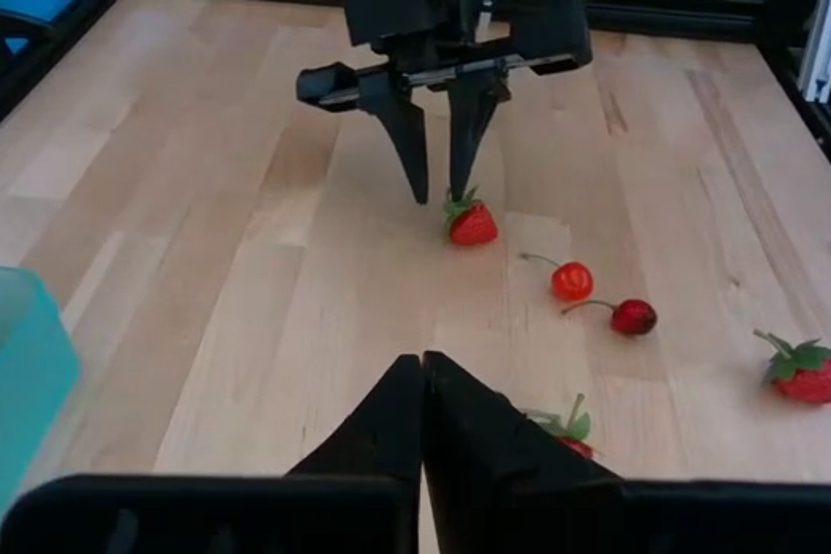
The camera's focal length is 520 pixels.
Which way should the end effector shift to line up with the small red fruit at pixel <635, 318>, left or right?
From the hand's current position, the small red fruit at pixel <635, 318> is to the right.

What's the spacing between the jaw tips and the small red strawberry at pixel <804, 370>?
The distance separating the small red strawberry at pixel <804, 370> from the fingertips is 29.2 cm.

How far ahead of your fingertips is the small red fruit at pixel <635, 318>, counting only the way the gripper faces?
The gripper's remaining advance to be level with the small red fruit at pixel <635, 318> is 19.5 cm.

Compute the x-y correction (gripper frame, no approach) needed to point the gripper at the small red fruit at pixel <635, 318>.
To line the gripper up with the small red fruit at pixel <635, 318> in its own frame, it should move 15.0 cm right and 6.7 cm down.

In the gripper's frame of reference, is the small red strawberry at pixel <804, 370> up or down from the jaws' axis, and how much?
The TCP, moving up or down in the gripper's own frame to center on the small red strawberry at pixel <804, 370>, needs to go 8.3 cm down.

